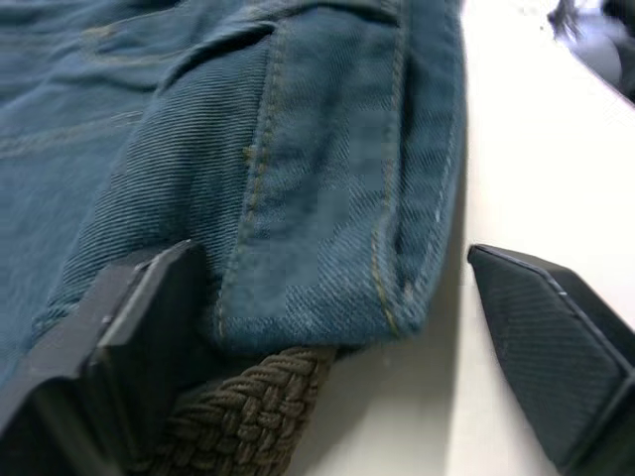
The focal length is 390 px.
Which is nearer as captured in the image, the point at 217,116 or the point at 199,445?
the point at 199,445

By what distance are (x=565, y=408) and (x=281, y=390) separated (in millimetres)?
50

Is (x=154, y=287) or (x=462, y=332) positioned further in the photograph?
(x=462, y=332)

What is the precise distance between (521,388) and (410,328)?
0.03 meters

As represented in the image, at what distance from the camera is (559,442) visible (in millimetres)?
66

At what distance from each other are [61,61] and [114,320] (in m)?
0.18

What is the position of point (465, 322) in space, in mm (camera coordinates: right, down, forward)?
(39, 23, 101)

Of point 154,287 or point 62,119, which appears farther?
point 62,119

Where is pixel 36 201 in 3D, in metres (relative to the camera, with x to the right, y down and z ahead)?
(-0.100, -0.012, 0.138)

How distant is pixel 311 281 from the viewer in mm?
83

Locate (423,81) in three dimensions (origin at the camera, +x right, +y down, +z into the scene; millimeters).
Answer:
(33, -48, 122)

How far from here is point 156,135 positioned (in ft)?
0.34

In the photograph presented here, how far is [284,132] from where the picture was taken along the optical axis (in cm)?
10.6

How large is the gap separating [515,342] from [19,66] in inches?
9.48

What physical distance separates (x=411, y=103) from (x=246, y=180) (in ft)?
0.18

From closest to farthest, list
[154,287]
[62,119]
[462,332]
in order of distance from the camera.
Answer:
1. [154,287]
2. [462,332]
3. [62,119]

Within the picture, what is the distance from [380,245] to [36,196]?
12.8cm

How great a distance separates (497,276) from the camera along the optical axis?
8.4 cm

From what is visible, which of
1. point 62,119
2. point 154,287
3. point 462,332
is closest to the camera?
point 154,287

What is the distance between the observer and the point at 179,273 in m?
0.08

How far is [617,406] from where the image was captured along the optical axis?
0.183 feet

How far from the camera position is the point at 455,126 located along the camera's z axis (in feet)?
0.36

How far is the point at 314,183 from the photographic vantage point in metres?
0.10
